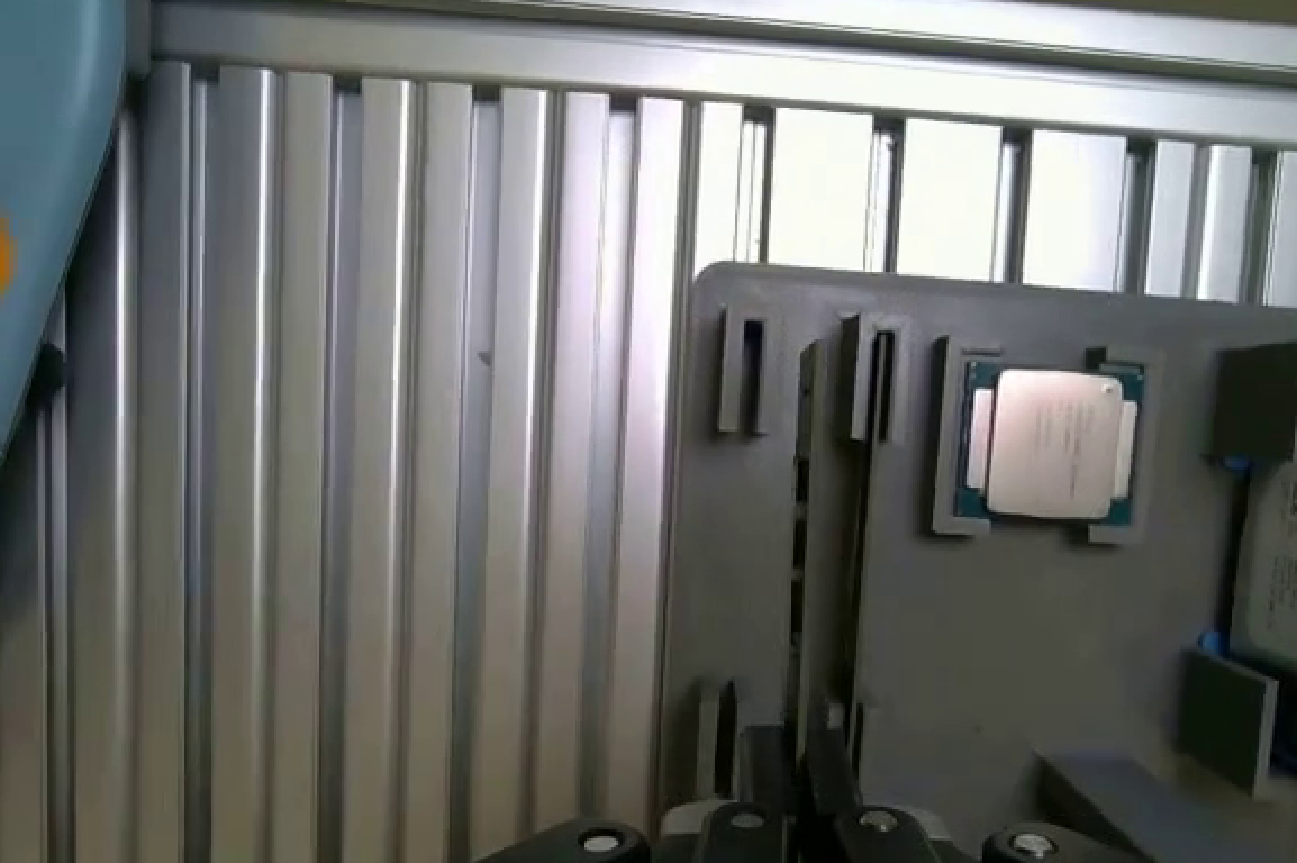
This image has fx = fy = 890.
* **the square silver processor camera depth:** 10 inches
